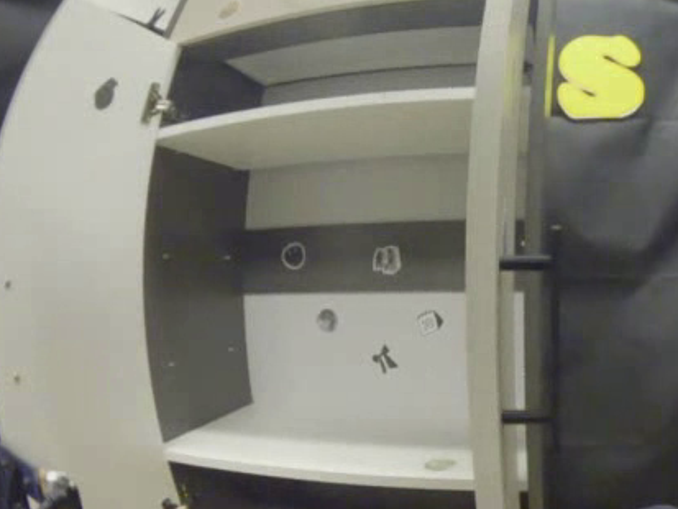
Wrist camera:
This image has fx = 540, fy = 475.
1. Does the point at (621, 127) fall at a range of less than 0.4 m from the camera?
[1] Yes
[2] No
[2]
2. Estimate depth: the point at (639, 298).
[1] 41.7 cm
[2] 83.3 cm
[2]
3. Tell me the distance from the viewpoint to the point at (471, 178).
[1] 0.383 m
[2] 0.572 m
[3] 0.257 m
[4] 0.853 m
[3]
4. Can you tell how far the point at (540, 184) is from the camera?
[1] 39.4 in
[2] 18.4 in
[2]
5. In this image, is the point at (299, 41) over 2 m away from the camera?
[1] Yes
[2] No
[2]
